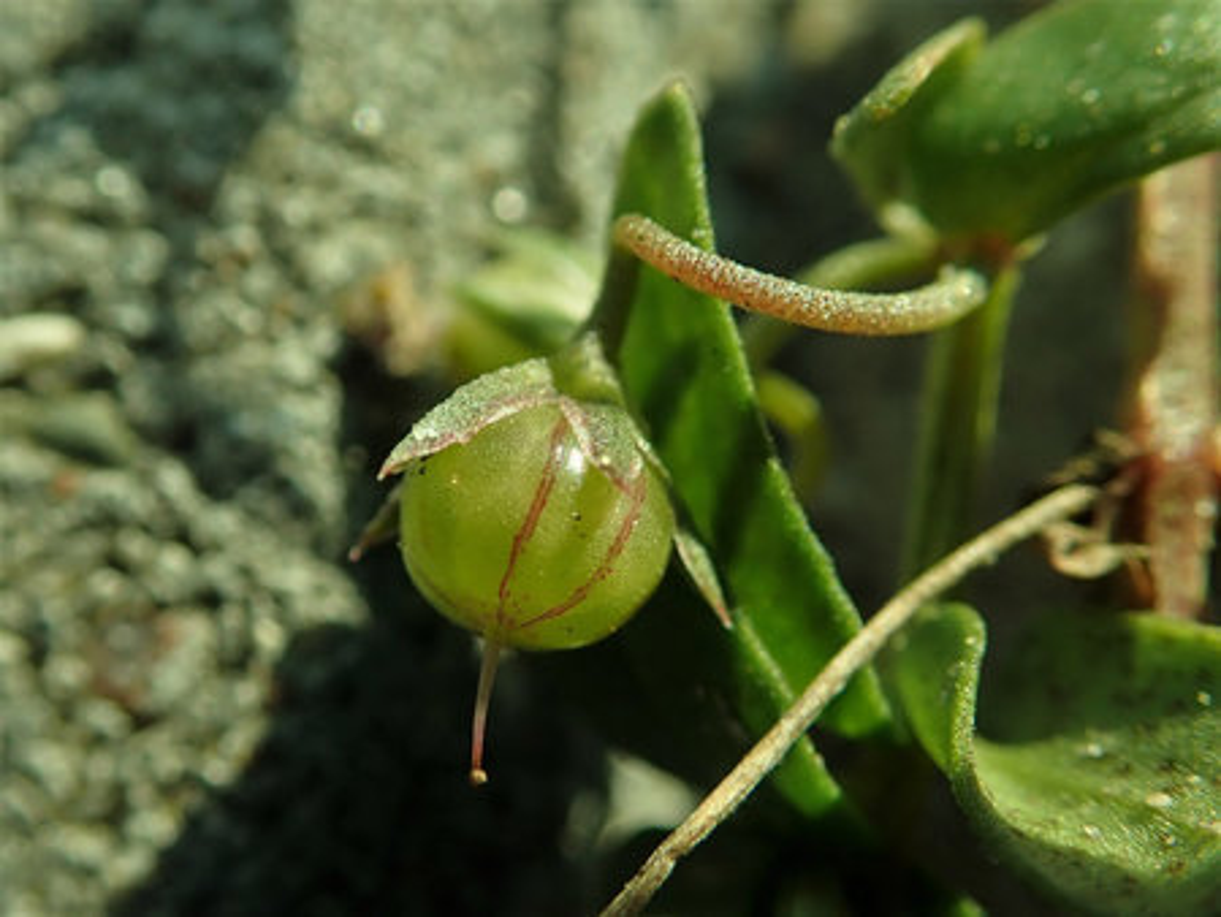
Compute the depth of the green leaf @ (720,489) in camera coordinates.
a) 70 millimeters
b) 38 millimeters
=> b)
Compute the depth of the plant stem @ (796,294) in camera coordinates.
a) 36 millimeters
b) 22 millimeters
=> a)
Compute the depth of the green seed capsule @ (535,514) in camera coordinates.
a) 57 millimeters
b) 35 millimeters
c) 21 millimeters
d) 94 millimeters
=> b)
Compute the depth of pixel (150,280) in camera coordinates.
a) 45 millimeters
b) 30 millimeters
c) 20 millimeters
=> a)
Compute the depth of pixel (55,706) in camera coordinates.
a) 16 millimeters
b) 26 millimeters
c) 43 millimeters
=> c)
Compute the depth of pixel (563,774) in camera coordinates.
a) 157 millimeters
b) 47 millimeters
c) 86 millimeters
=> b)
